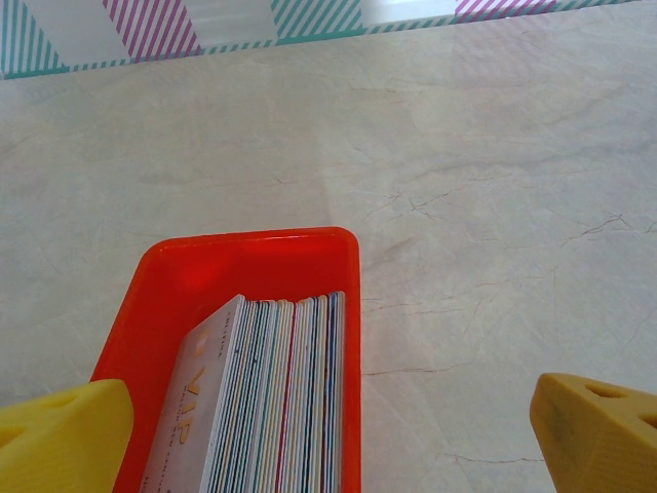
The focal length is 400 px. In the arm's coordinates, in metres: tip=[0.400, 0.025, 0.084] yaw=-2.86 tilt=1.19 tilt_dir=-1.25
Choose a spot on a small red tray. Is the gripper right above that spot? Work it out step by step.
Small red tray: at (186, 276)
Going straight down, the gripper lands at: (342, 440)
Error right in the picture ≈ -0.070 m
Error up in the picture ≈ 0.078 m
Picture right, in the arm's axes = (cos(yaw), sin(yaw)) = (cos(-2.86), sin(-2.86)) = (-0.961, -0.278)
Picture up, in the arm's axes = (-sin(yaw), cos(yaw)) = (0.278, -0.961)
Move = error right · picture right + error up · picture up = -0.070 · (-0.961, -0.278) + 0.078 · (0.278, -0.961) = (0.089, -0.055) m
Goal = tip + move = (0.400, 0.025) + (0.089, -0.055) = (0.489, -0.030) m
Length of the move = √(0.089² + (-0.055)²) = 0.105 m
Lined up (within 0.02 m)? 0.105 ≥ 0.02, so no
